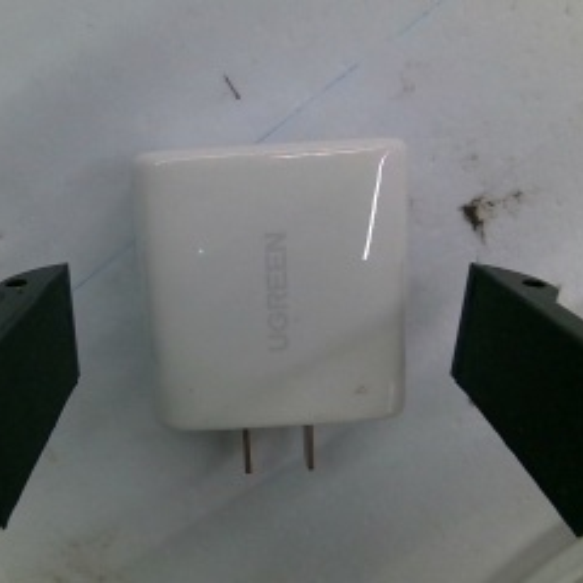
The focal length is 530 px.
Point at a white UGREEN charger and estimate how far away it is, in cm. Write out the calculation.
Position in the image: (270, 222)
Endpoints: (268, 148), (283, 424)
Size in pixels = sqrt((283 - 268)^2 + (424 - 148)^2) = 276 px
Physical size: about 4.7 cm
Distance = focal length * physical size / size in pixels = 530 * 4.7 / 276 = 9.0 cm
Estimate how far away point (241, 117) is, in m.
0.109
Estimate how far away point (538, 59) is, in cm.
10.7
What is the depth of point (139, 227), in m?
0.088
